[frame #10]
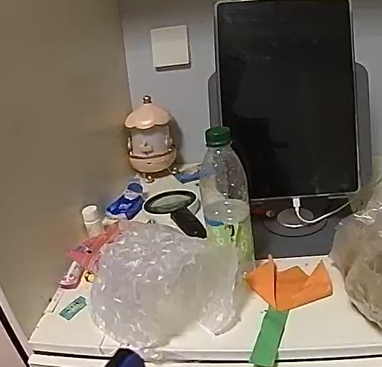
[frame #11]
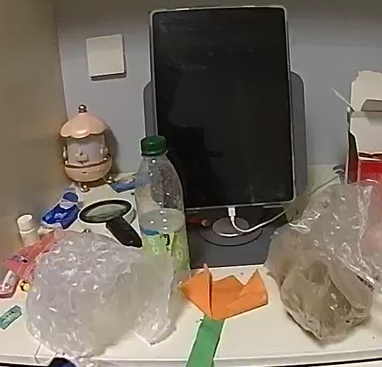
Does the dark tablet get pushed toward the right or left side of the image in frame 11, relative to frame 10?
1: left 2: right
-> 1: left
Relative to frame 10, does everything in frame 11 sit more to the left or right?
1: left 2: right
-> 1: left
